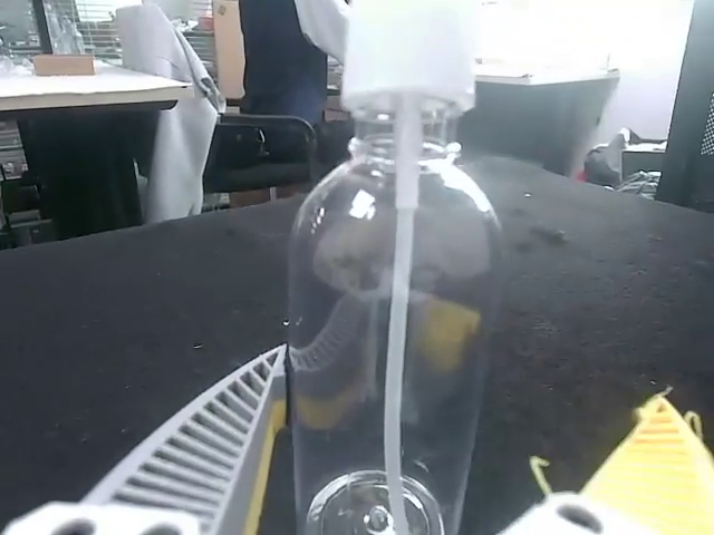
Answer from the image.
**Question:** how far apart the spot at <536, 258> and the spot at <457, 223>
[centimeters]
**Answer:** 23.7 centimeters

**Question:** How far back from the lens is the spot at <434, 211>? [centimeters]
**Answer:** 9.3 centimeters

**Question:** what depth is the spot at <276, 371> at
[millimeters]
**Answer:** 112 millimeters

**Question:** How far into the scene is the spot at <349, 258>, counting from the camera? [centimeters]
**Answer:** 9.3 centimeters

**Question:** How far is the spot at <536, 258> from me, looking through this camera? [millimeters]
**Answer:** 311 millimeters

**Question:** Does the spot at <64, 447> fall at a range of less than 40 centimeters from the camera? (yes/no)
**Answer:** yes

